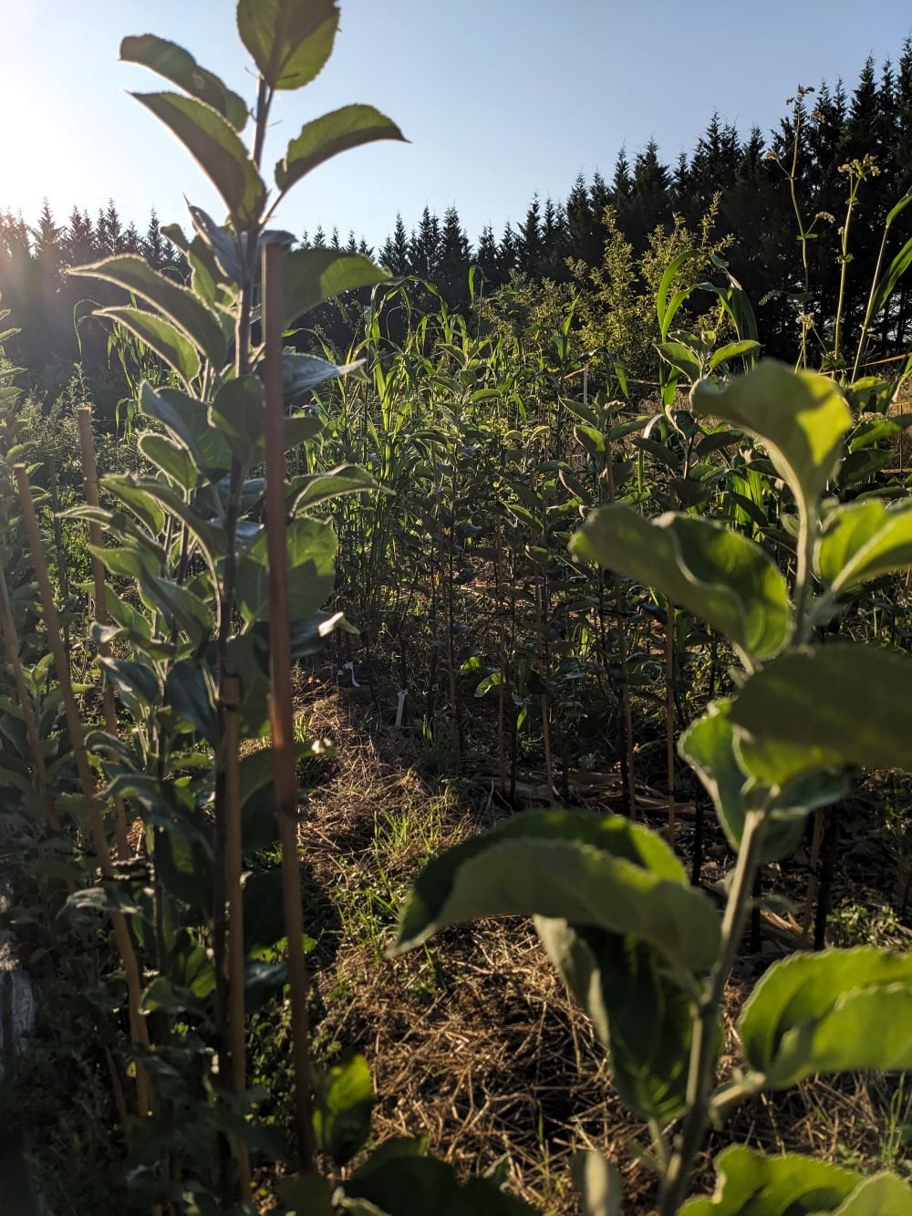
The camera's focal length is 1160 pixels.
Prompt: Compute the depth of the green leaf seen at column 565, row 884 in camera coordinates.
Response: 331 millimetres

